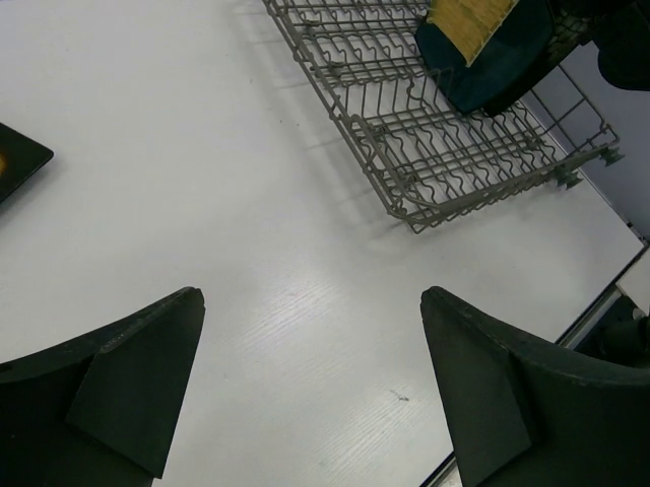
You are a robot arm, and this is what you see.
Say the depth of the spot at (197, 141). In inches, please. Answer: Roughly 18.0 inches from the viewpoint.
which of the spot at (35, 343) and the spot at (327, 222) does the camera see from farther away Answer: The farther one is the spot at (327, 222).
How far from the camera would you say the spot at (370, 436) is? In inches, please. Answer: That's 15.1 inches.
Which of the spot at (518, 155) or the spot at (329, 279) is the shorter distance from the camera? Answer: Looks like the spot at (329, 279).
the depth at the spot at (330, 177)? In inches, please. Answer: The spot at (330, 177) sits about 19.7 inches away.
